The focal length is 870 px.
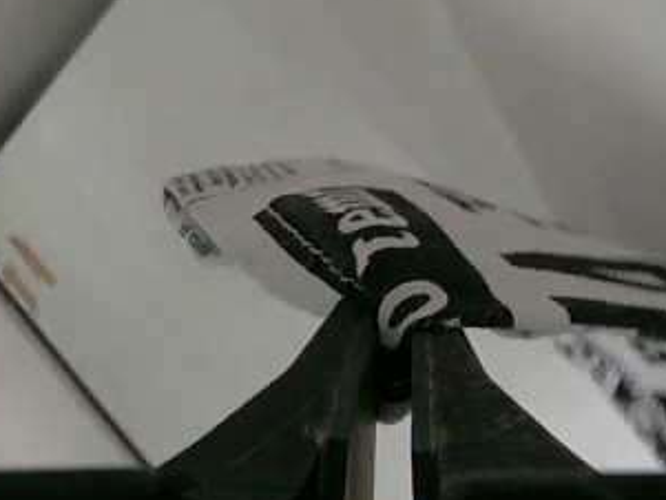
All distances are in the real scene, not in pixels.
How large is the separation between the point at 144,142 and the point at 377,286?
0.246 m

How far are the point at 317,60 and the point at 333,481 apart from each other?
261 millimetres

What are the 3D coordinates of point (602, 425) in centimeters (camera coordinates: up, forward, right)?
(-6.4, 30.5, 9.7)

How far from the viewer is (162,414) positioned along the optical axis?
0.420 metres

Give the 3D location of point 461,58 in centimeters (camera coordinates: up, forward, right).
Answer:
(6.6, 29.4, 4.4)

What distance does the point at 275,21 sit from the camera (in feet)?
1.060

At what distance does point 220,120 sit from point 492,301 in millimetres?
219

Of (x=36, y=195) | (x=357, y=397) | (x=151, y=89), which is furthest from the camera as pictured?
(x=36, y=195)

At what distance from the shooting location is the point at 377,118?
12.48 inches

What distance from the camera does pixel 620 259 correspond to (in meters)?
0.261

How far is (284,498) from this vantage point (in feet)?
0.218

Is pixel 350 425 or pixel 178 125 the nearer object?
pixel 350 425

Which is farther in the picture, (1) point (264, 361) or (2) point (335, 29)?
(1) point (264, 361)

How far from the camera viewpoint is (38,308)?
433 millimetres

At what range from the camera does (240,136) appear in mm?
347

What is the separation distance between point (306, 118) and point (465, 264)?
0.172 m

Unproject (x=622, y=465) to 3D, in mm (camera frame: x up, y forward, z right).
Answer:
(-78, 304, 105)

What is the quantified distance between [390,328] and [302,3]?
0.212 m

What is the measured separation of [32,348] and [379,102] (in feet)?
0.743

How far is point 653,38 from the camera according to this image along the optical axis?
0.262 meters

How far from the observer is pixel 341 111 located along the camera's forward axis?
0.323 m

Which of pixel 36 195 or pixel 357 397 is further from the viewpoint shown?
pixel 36 195

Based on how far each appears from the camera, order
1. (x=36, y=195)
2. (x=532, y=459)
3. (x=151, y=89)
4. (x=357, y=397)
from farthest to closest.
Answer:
(x=36, y=195) → (x=151, y=89) → (x=357, y=397) → (x=532, y=459)
